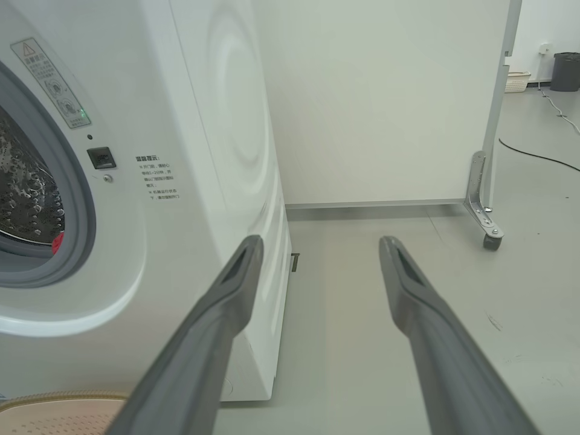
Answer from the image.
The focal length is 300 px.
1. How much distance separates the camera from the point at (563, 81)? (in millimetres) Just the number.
2197
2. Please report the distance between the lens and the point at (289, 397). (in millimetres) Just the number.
512
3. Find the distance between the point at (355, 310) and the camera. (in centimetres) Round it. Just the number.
65
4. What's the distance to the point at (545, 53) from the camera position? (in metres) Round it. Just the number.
2.22
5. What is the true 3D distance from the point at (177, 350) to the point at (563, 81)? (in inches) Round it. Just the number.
130
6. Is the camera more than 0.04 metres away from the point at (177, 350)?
Yes.
